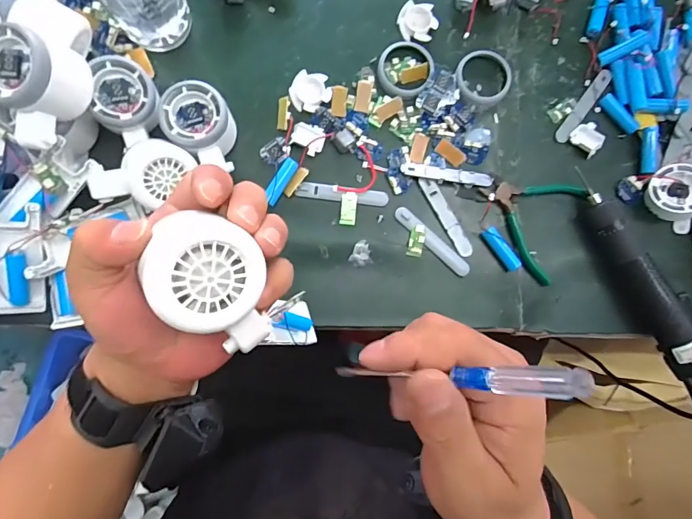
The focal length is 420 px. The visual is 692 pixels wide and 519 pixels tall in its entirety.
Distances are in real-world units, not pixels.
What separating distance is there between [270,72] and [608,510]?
93.1 cm

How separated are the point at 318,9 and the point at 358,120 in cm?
12.6

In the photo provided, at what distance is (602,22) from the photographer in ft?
1.438

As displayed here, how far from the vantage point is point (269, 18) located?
1.443 ft

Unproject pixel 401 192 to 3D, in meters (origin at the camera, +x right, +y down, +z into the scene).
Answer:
(0.058, -0.069, 0.429)

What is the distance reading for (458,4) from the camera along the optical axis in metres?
0.437

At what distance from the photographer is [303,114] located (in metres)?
0.431

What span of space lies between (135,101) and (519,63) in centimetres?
38.6

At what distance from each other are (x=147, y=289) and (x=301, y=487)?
24.4 centimetres

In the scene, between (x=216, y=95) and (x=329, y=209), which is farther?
(x=329, y=209)

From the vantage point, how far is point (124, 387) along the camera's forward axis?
10.29 inches

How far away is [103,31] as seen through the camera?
0.418 m

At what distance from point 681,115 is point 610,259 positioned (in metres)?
0.182

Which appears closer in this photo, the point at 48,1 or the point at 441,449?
the point at 441,449

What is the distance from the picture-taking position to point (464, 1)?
0.434 meters

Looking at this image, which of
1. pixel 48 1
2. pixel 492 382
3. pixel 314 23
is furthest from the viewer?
pixel 314 23

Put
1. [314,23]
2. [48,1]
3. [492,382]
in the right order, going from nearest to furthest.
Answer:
1. [492,382]
2. [48,1]
3. [314,23]

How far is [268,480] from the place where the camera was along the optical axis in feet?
1.207

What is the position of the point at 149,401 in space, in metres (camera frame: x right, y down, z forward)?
(-0.123, 0.090, 0.271)

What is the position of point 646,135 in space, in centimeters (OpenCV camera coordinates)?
(31.8, -13.1, 43.0)

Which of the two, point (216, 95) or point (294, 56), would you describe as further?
point (294, 56)

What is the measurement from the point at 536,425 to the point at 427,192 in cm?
28.4

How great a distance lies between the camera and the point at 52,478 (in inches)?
10.62
